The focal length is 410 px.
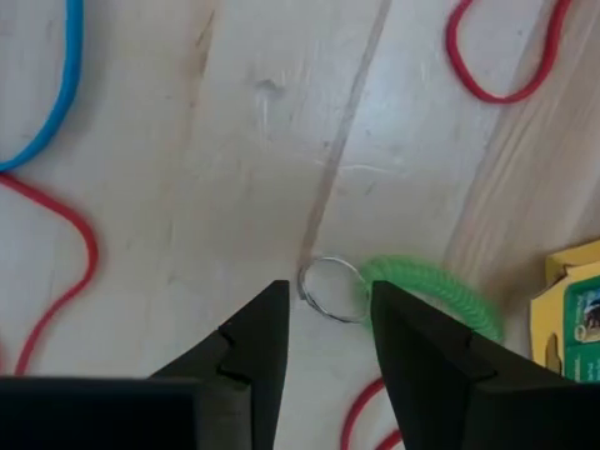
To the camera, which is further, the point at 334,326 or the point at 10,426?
the point at 334,326

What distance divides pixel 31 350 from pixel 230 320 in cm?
8.3

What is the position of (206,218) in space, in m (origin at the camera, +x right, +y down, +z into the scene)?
(-0.027, -0.002, 0.119)

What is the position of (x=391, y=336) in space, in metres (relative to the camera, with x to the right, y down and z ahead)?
(0.020, 0.024, 0.089)

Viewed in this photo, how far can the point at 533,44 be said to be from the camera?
12.1 centimetres

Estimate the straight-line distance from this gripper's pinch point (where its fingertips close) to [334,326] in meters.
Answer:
0.03

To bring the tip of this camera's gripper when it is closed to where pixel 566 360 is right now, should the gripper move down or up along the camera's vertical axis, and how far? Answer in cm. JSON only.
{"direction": "down", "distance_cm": 2.8}

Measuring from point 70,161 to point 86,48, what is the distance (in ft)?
0.10

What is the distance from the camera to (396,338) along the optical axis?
3.36 inches

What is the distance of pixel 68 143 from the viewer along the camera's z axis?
0.355 ft

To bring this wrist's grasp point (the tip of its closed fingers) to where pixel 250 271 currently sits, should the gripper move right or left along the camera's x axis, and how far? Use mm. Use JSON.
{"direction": "left", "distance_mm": 24}

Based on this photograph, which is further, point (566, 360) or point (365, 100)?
point (566, 360)

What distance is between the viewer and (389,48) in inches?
4.52

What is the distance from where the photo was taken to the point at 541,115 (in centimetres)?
12.7

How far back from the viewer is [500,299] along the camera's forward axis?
0.470 feet

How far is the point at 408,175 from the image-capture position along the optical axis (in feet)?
0.41

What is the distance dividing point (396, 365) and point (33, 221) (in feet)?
0.34

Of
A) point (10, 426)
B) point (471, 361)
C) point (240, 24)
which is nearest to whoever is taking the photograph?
point (10, 426)

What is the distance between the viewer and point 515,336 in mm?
149

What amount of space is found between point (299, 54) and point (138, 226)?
2.63 inches

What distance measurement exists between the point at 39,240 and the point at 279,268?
0.07 meters

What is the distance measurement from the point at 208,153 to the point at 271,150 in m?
0.02

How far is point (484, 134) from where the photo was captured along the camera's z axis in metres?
0.13

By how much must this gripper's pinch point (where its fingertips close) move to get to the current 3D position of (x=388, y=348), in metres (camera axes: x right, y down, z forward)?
(0.011, 0.008, -0.018)

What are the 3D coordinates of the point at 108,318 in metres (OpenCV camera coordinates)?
(-0.059, 0.028, 0.123)

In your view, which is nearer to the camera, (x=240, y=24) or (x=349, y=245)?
(x=240, y=24)

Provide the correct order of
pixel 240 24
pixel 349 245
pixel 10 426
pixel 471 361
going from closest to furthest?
1. pixel 10 426
2. pixel 471 361
3. pixel 240 24
4. pixel 349 245
